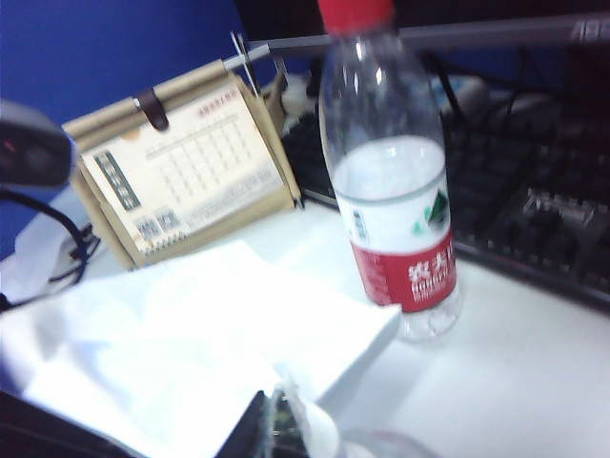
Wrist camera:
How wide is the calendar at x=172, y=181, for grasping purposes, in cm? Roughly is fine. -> 10 centimeters
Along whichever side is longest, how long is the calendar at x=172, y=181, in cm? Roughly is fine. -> 16 centimeters
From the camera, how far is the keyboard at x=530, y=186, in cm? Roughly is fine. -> 32 centimeters
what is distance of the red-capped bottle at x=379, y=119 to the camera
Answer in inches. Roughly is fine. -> 8 inches
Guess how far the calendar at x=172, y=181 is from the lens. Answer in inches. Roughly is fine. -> 17 inches
